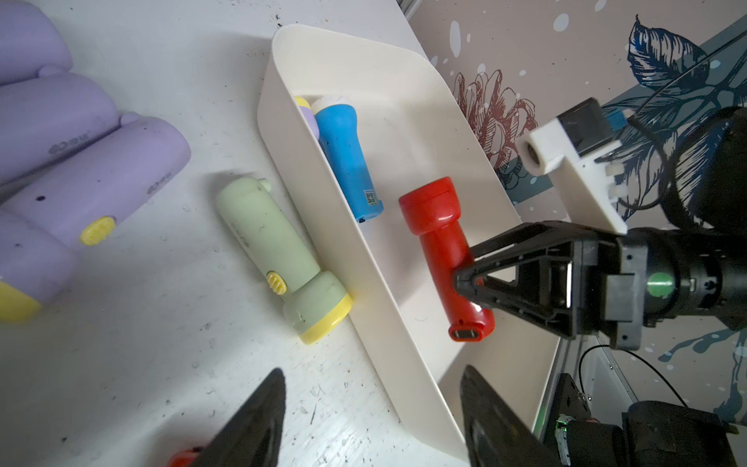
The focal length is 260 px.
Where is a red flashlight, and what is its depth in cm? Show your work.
Location: (432, 209)
Edge pixels: (423, 186), (481, 339)
Size in the image = √((481 - 423)² + (339 - 186)²) = 164 px
True size ≈ 11.8 cm
Depth = focal length · true size / size in the image = 260 · 11.8 / 164 = 18.7 cm
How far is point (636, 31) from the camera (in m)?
0.398
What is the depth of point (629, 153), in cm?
44.8
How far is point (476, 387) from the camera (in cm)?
8.2
